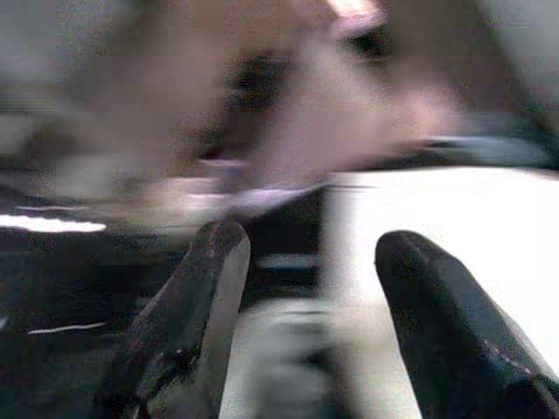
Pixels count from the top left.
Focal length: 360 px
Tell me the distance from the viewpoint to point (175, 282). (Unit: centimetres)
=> The estimated depth of point (175, 282) from the camera is 7.1 centimetres.
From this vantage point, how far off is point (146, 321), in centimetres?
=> The estimated depth of point (146, 321) from the camera is 6.4 centimetres.
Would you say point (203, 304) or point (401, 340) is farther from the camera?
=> In terms of distance to the camera, between point (203, 304) and point (401, 340) the larger belongs to point (401, 340).
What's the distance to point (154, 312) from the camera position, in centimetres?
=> The range from the camera to point (154, 312) is 6.5 centimetres.
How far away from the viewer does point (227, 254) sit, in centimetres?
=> Point (227, 254) sits 7.7 centimetres from the camera.
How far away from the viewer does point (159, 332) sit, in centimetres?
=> The image puts point (159, 332) at a depth of 6.1 centimetres.
